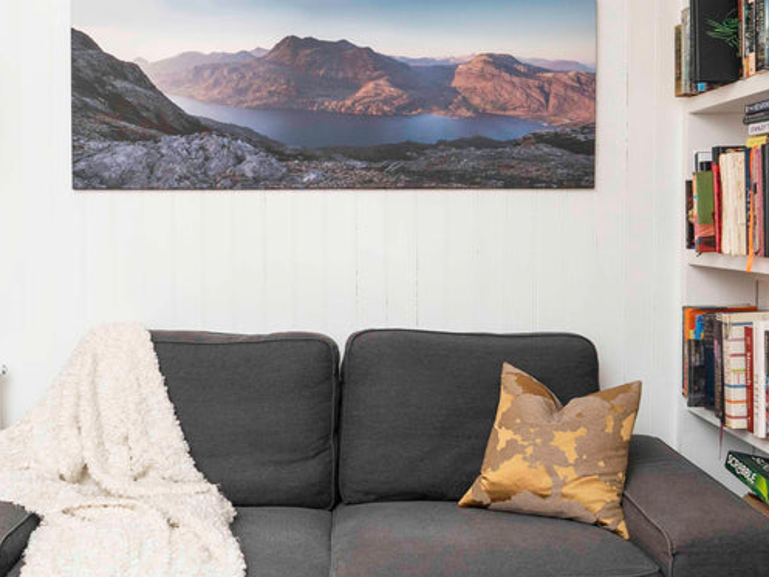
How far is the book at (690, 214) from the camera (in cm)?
272.3
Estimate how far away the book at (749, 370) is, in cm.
239.8
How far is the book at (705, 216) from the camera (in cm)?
258.4
